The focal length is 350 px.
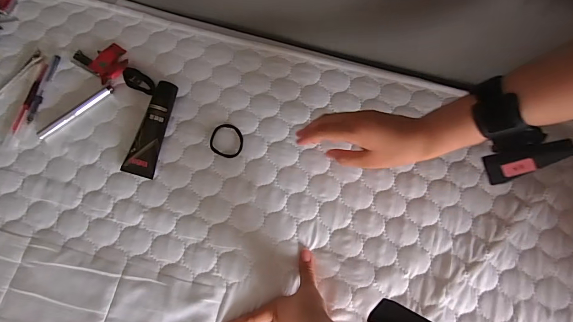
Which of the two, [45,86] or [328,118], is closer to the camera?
[328,118]

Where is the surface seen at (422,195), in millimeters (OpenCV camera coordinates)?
(178, 45, 455)

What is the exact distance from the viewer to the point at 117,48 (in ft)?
1.690

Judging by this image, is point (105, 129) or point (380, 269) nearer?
point (380, 269)

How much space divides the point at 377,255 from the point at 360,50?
11.16 inches

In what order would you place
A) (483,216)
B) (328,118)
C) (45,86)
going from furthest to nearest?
(45,86) → (483,216) → (328,118)

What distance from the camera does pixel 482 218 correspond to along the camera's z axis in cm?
44.6

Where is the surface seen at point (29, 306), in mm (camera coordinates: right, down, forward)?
(-313, 177, 423)

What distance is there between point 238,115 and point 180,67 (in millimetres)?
116

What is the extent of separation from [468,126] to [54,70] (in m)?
0.547

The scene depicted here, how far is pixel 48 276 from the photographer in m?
0.431

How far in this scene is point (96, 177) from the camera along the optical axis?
1.529ft

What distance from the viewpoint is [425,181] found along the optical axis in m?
0.460

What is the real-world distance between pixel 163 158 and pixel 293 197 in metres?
0.184

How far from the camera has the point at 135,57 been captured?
0.510 metres

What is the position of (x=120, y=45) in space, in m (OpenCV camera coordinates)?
(-0.248, -0.172, 0.518)

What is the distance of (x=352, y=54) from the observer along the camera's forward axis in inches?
20.37

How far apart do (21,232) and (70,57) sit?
0.253 m

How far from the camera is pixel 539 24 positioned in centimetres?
38.0

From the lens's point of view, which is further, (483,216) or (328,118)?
(483,216)

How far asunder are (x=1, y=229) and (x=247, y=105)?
35.8 centimetres

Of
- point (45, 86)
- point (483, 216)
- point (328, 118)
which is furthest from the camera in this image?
point (45, 86)

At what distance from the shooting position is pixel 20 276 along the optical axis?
432 mm
